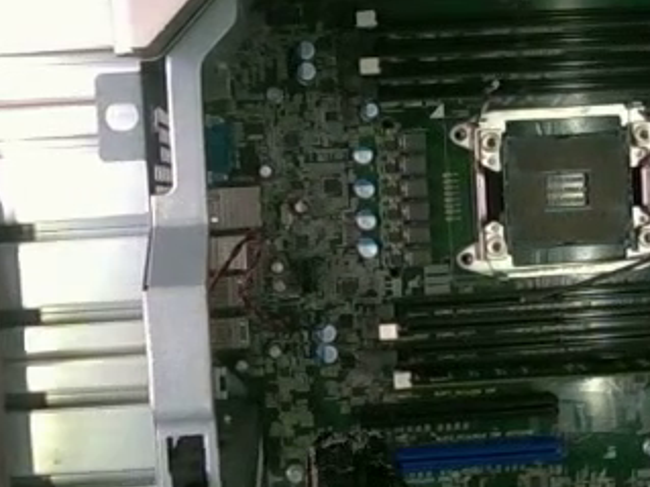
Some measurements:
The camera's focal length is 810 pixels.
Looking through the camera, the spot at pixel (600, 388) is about 368 mm away.
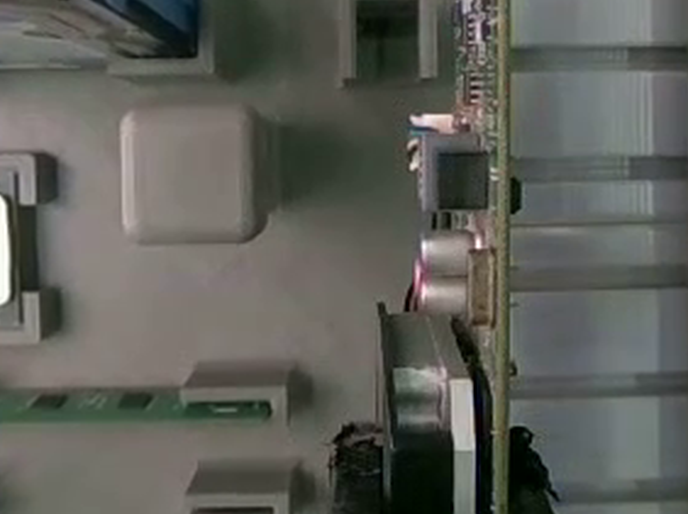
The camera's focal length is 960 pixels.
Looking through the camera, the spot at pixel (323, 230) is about 344 mm away.
